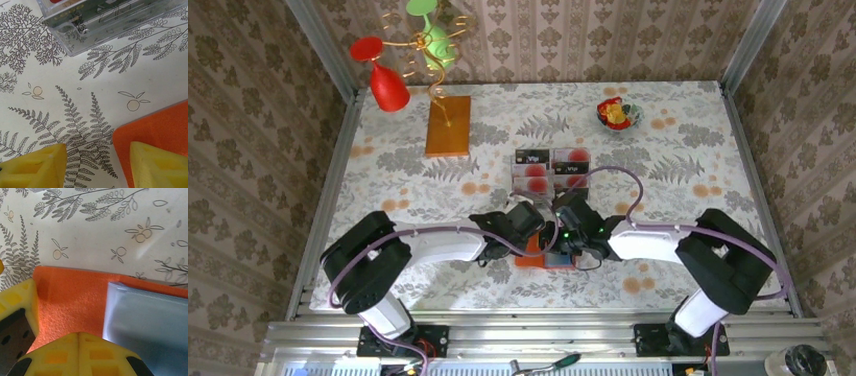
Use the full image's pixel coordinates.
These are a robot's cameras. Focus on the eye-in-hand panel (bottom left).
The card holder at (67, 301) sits 1.2 inches from the gripper's fingertips.
